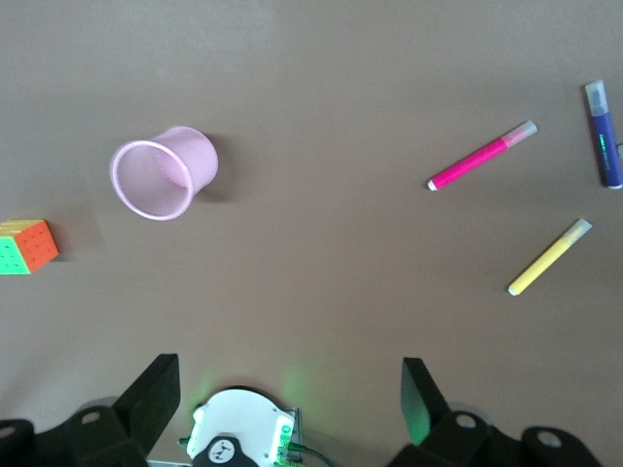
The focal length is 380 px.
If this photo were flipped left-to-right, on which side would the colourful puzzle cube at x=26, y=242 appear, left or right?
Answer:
right
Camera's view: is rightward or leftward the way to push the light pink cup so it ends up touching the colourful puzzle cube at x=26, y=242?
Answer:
leftward
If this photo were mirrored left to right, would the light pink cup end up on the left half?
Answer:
no
